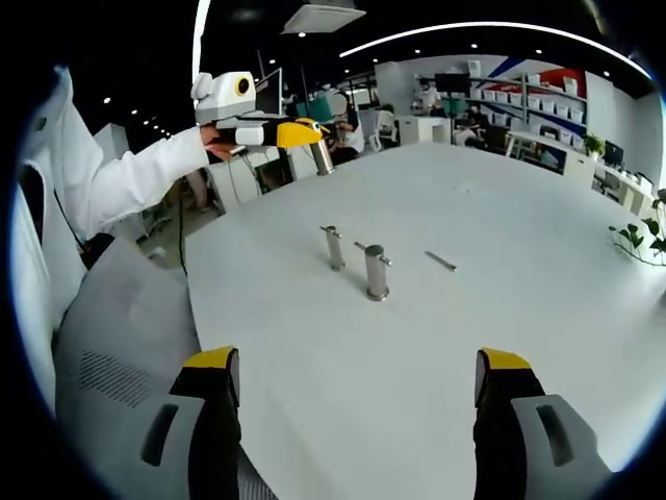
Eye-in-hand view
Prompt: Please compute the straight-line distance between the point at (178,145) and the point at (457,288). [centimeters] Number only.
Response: 41.6

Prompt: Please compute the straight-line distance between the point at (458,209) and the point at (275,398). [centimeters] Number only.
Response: 42.5

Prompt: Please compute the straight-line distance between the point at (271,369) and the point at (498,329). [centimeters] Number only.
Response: 24.0

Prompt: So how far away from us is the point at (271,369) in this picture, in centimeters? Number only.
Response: 19.1

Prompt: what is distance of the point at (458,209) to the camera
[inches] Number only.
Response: 15.3

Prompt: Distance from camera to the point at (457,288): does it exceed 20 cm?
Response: yes

